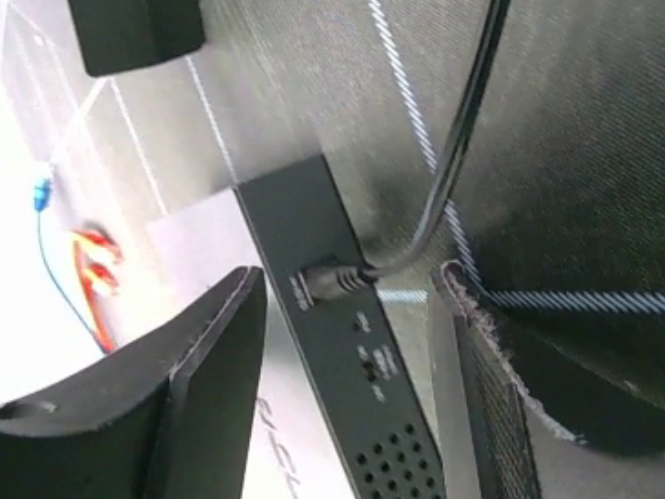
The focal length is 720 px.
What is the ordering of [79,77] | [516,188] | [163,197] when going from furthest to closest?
[79,77] → [163,197] → [516,188]

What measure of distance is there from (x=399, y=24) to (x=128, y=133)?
0.227m

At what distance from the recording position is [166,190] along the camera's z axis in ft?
1.018

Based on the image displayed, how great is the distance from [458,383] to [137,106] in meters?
0.228

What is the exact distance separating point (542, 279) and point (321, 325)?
6.3 centimetres

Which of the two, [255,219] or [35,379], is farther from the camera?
[35,379]

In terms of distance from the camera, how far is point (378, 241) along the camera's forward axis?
169 millimetres

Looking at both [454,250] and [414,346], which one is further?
[414,346]

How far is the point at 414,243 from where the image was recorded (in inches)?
5.66

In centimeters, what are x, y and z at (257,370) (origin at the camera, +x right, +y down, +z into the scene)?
(-1.5, 2.4, 14.3)

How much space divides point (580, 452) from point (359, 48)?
0.346ft

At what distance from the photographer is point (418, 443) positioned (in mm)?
182

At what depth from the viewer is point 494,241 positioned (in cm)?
13.1

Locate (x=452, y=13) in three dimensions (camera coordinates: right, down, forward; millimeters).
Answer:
(20, -40, 117)

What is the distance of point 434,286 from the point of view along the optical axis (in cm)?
13.9

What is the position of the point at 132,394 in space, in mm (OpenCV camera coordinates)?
(-23, 16, 83)

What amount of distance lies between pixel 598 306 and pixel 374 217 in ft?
0.208

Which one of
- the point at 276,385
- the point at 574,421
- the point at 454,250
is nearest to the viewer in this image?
the point at 574,421

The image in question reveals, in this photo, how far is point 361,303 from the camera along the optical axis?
17.7cm

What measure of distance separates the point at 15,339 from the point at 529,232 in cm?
70.0

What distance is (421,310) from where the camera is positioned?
0.536 feet

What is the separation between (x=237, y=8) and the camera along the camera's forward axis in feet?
0.608

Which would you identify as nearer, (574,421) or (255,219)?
(574,421)
